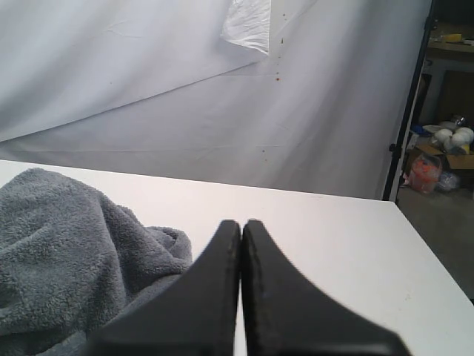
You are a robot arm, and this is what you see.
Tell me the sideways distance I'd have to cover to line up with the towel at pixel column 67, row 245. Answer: left 15.0cm
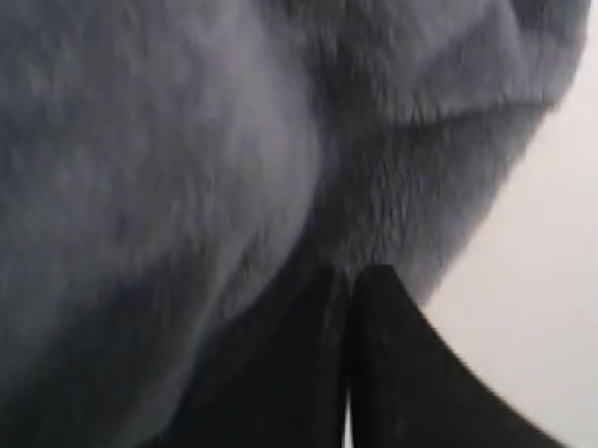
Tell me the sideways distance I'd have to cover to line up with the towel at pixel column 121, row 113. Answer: left 3.9cm
